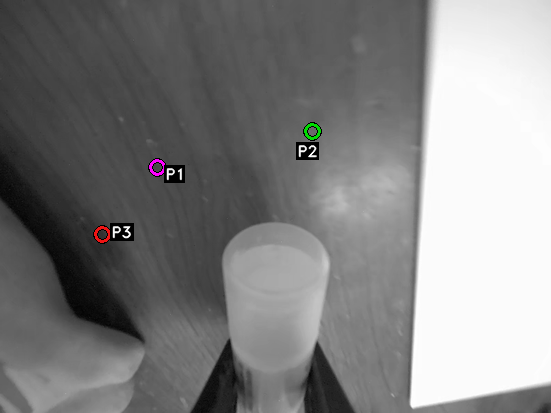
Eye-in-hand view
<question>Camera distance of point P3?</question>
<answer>3.1 in.</answer>
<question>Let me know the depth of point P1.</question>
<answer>2.7 in.</answer>
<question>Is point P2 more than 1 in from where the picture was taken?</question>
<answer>Yes.</answer>
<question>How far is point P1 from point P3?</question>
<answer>1.3 in.</answer>
